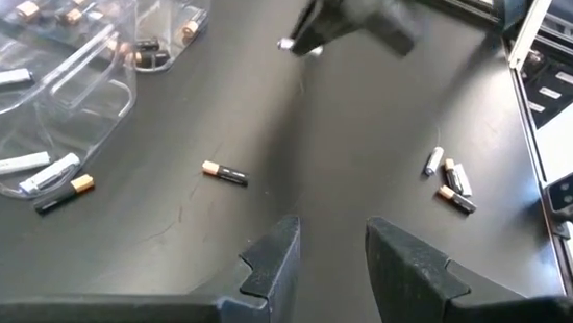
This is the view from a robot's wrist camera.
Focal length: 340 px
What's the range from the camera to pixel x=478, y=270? Around 31.6 cm
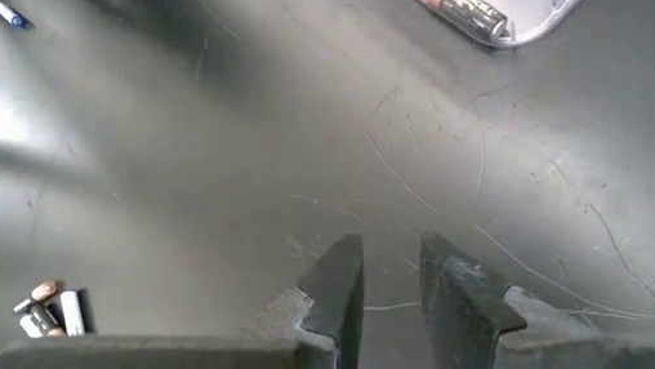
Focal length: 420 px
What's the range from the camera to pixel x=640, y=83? Around 18.3 cm
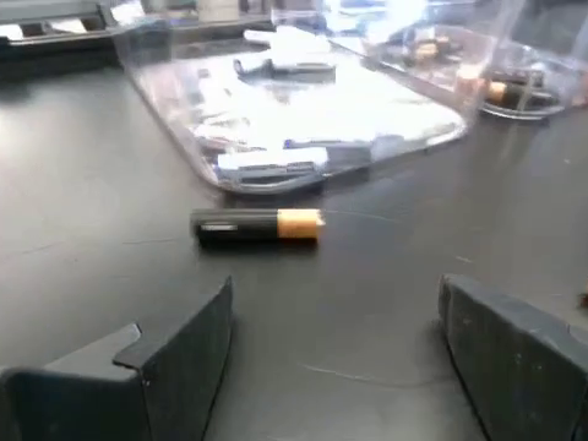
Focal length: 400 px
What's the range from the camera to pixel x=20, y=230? Around 13.6 cm
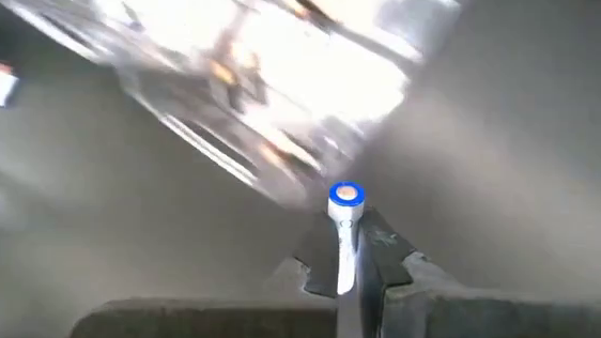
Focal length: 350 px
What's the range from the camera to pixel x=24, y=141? Around 40.2 cm
